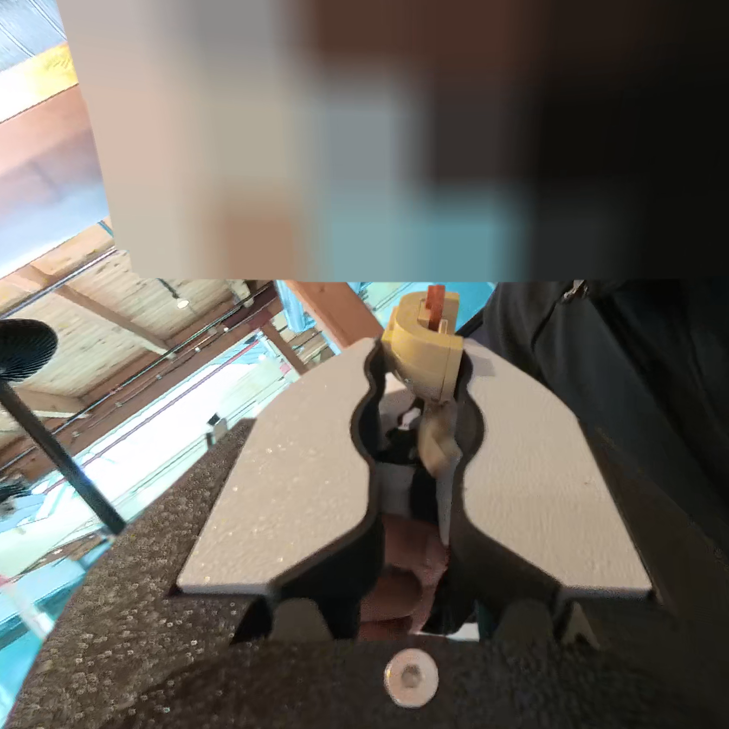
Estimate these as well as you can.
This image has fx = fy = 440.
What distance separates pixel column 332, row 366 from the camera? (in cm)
11.3 centimetres.
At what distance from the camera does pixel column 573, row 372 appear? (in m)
0.320 metres.
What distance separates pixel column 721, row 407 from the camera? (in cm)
21.2 centimetres.
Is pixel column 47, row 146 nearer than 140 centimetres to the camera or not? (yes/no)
No.
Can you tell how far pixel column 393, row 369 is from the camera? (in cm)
12.5 centimetres.
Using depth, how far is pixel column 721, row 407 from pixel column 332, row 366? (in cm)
22.5 centimetres.
